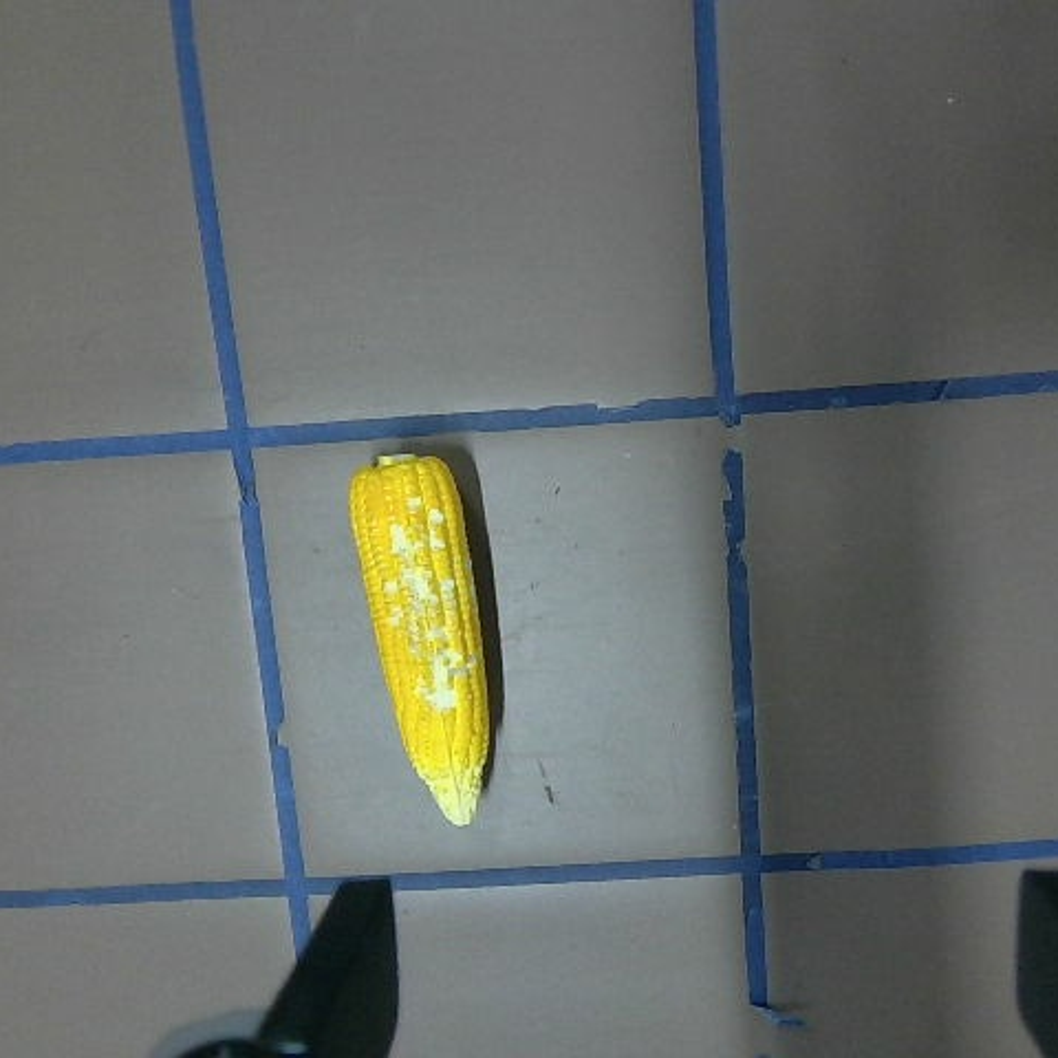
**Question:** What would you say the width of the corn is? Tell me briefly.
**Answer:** 1.8 in wide.

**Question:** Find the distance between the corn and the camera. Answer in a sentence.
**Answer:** I'd say 18.0 in.

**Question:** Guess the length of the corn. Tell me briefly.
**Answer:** About 7.1 in, I think.

